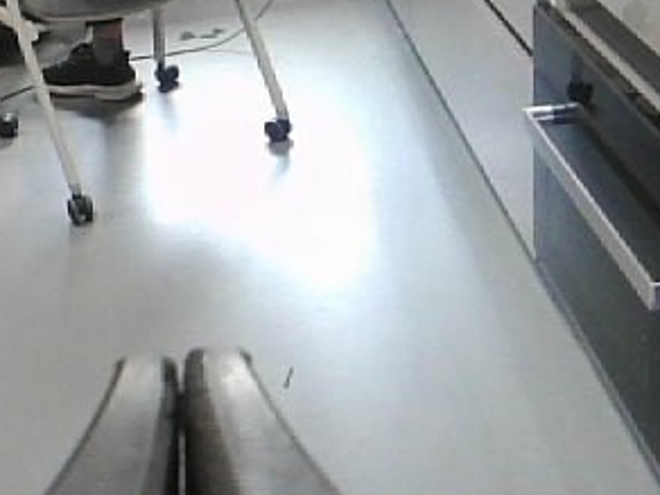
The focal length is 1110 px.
Query: i need the depth for the surface at (500, 342)
Report lengths in feet. Return JSON.
Result: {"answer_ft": 5.5}
Query: Tell me the distance between the camera and the surface at (588, 98). Report lengths in feet. Return JSON.
Result: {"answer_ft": 4.2}
Query: Tell me the distance from the viewpoint to the surface at (412, 177). Report lengths in feet. Return JSON.
Result: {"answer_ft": 7.0}
